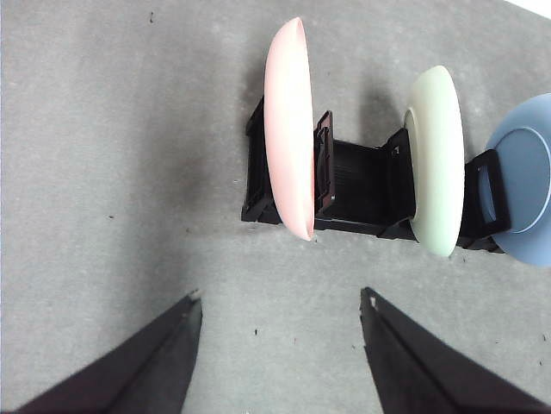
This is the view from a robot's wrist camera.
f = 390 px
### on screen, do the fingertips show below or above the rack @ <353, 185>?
Below.

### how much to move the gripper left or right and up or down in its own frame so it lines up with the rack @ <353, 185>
9 centimeters to the right, 7 centimeters down.

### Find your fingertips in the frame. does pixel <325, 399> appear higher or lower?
Lower.

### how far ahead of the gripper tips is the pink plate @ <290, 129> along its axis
18 centimeters.

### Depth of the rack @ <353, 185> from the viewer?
48 centimeters.

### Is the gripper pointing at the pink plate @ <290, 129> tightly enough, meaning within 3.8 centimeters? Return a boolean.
True

